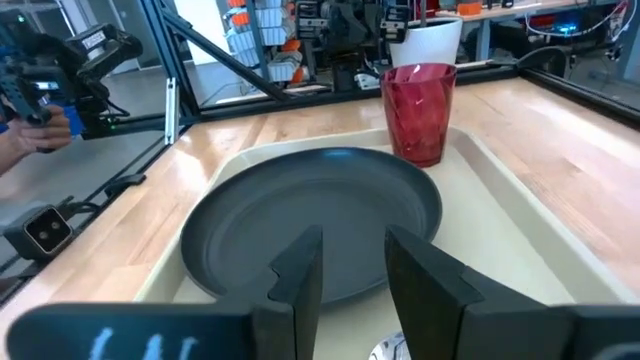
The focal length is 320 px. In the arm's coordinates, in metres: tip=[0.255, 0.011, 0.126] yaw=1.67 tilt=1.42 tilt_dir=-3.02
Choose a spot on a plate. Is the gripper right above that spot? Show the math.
Plate: at (311, 216)
Where the gripper would land: below the picture
Error right in the picture ~ -0.043 m
Error up in the picture ~ 0.196 m
Picture right, in the arm's axes = (cos(yaw), sin(yaw)) = (cos(1.67), sin(1.67)) = (-0.099, 0.995)
Picture up, in the arm's axes = (-sin(yaw), cos(yaw)) = (-0.995, -0.099)
Move = error right * picture right + error up * picture up = -0.043 * (-0.099, 0.995) + 0.196 * (-0.995, -0.099) = (-0.191, -0.062) m
Target = tip + move = (0.255, 0.011) + (-0.191, -0.062) = (0.064, -0.051) m
Distance to move = sqrt((-0.191)**2 + (-0.062)**2) = 0.201 m
Lined up (within 0.02 m)? 0.201 >= 0.02, so no
